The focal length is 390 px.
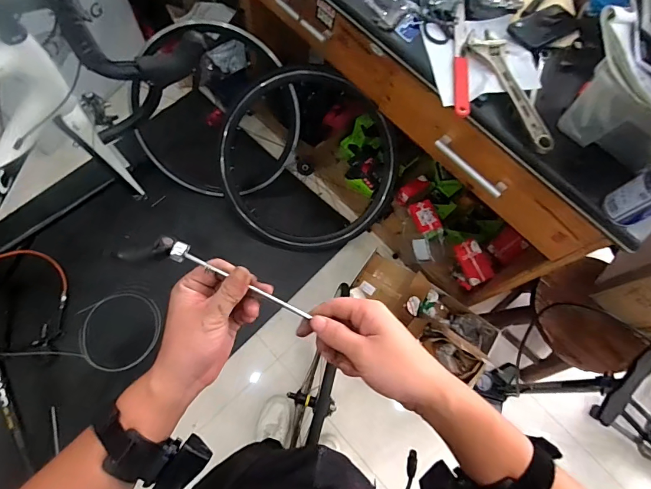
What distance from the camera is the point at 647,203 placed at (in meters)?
0.65

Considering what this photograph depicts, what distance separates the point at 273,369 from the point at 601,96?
3.980ft

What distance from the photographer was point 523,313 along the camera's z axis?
1.30m

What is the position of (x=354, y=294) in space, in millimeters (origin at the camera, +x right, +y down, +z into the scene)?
(97, 168, 1323)

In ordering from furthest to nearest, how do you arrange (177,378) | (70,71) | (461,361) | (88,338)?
(88,338)
(461,361)
(70,71)
(177,378)

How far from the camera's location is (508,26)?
851 millimetres

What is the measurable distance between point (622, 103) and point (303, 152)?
40.97 inches

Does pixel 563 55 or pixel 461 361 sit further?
pixel 461 361

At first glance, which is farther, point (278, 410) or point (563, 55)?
point (278, 410)

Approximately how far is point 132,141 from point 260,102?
550mm

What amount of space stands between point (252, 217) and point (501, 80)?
1.08m

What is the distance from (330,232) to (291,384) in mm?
613

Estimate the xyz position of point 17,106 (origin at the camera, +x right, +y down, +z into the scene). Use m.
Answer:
(-0.635, -0.285, 0.785)

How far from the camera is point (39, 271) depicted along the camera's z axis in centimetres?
142.7

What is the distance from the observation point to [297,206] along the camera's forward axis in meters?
1.62

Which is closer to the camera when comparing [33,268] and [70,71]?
[70,71]

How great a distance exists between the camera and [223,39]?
5.075ft

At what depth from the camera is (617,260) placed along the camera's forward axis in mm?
1223

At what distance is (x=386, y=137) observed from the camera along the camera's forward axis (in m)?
1.46

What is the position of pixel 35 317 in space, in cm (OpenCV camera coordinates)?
(-106.0, 26.5, 138.5)

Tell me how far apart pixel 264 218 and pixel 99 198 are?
652 mm

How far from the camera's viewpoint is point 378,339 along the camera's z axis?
1.103 feet

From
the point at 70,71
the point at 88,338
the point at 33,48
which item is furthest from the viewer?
the point at 88,338
